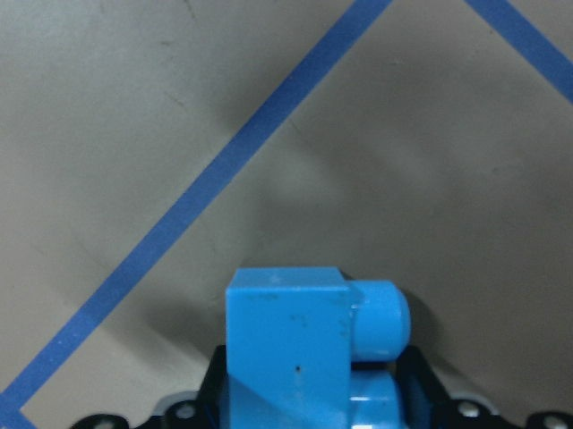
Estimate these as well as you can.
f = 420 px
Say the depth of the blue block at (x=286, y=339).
12.3 cm
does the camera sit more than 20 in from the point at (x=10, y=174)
No
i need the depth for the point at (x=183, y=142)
15.4 cm
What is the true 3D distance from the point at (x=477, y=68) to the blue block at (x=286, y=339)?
11.4 cm
